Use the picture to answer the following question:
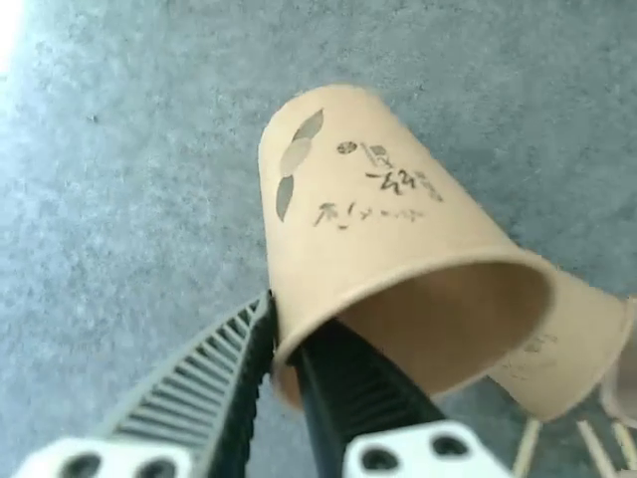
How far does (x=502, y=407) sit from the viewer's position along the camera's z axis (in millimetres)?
253

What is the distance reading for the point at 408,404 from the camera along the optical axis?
0.087 meters

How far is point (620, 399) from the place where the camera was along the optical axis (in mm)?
240

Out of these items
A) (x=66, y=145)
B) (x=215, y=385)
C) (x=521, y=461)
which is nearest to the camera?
(x=215, y=385)

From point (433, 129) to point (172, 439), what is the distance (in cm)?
25.7

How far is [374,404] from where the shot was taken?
87 mm

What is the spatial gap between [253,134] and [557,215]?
19.8 cm

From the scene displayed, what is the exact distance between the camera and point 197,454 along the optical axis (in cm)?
7.7

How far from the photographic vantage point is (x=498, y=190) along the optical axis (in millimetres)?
281

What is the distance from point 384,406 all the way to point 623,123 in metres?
0.293

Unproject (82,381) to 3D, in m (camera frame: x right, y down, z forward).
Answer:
(-0.136, 0.082, 0.261)

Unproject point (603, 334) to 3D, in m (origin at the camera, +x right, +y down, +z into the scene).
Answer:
(0.124, 0.040, 0.195)

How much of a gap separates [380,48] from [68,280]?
0.821ft

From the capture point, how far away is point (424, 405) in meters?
0.088

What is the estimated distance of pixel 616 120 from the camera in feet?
0.950

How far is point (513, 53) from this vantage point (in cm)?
30.2

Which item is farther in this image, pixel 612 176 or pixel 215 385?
pixel 612 176

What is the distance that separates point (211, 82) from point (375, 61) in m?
0.111

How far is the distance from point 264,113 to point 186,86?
0.056 meters

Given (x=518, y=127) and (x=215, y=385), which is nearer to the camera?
(x=215, y=385)

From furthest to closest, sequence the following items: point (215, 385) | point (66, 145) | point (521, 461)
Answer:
point (66, 145)
point (521, 461)
point (215, 385)

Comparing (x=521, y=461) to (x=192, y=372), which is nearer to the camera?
(x=192, y=372)

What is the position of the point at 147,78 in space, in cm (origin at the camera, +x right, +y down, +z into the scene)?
(-11.5, -11.0, 30.4)
